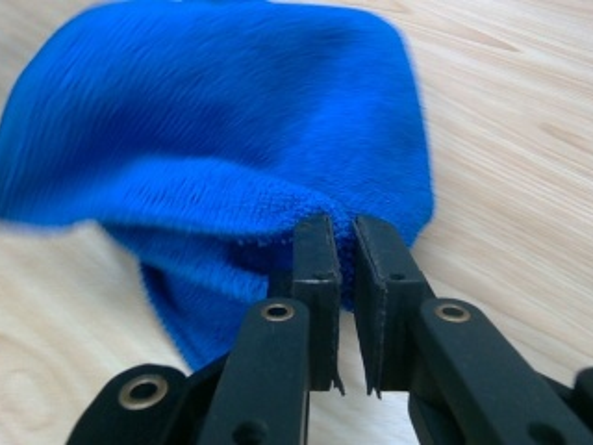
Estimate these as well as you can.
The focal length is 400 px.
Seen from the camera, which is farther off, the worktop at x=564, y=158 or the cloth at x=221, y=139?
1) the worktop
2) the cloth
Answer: 1
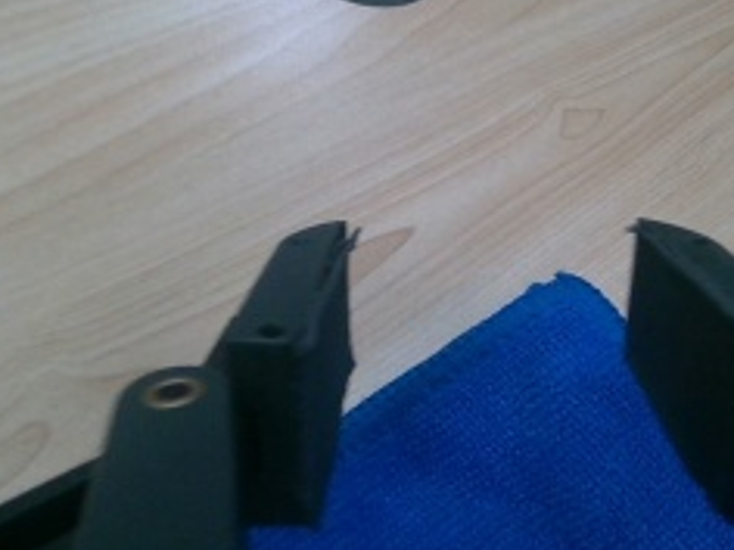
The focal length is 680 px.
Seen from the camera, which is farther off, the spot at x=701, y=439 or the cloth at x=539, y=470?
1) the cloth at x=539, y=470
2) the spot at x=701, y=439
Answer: 1
